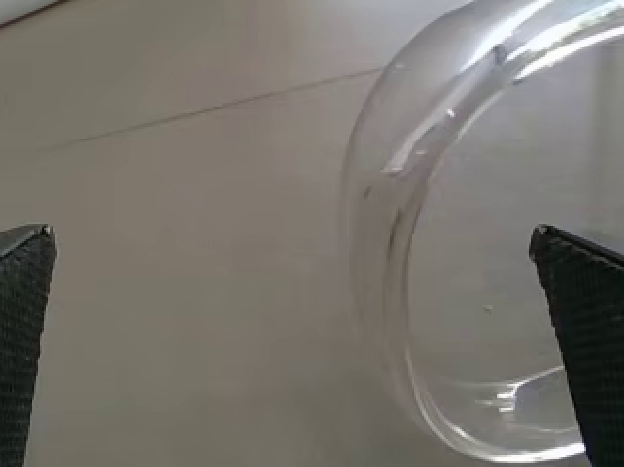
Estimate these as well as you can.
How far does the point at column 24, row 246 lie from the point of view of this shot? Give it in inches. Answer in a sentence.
The point at column 24, row 246 is at a depth of 3.5 inches.
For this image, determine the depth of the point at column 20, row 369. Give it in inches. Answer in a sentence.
The point at column 20, row 369 has a depth from the camera of 3.3 inches.
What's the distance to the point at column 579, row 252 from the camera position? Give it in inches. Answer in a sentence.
The point at column 579, row 252 has a depth from the camera of 3.8 inches.
